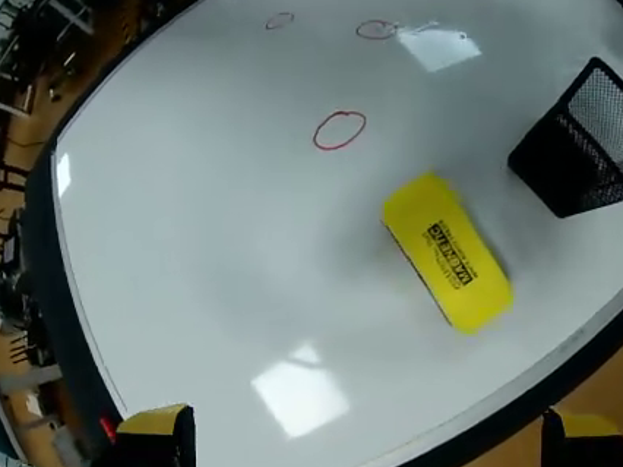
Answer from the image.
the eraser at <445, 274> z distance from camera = 188 mm
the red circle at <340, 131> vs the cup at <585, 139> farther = the red circle
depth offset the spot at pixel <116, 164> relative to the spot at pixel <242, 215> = 53 mm
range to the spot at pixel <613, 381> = 162 mm
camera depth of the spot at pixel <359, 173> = 237 mm
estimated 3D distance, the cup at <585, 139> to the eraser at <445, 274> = 127 mm
